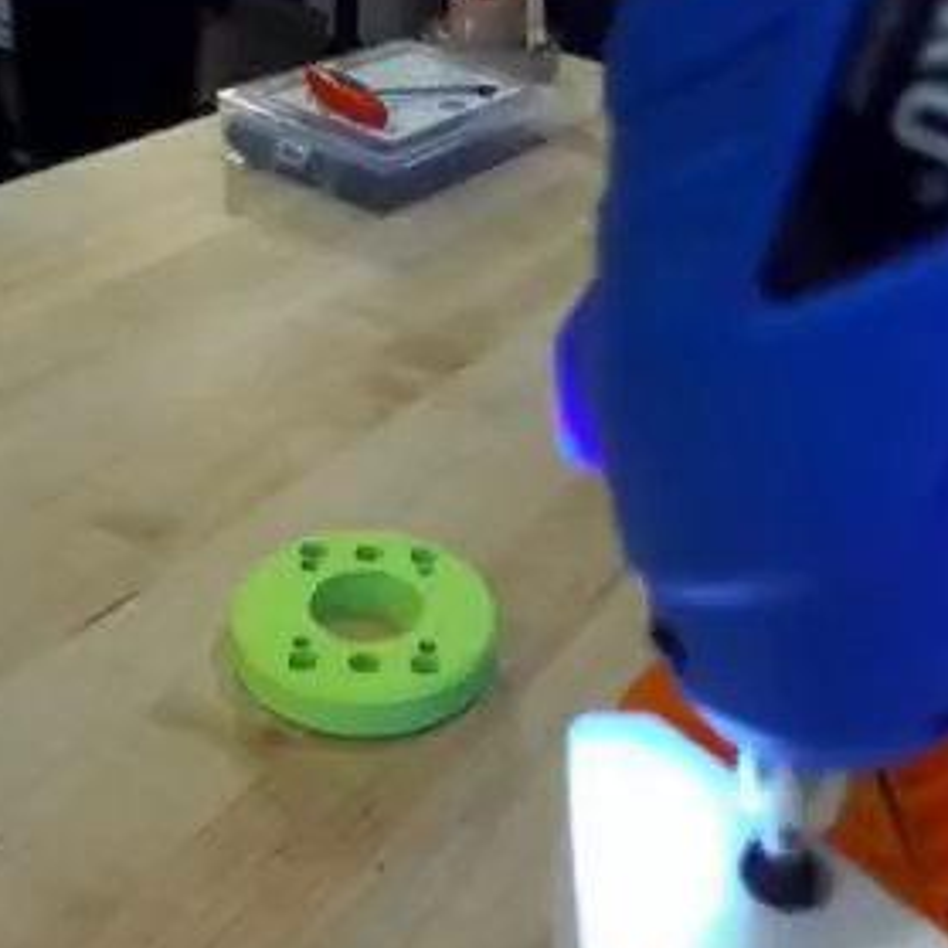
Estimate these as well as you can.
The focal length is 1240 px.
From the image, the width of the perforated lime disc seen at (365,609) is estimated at 8.5 cm.
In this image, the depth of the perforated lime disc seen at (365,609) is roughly 43.2 cm.
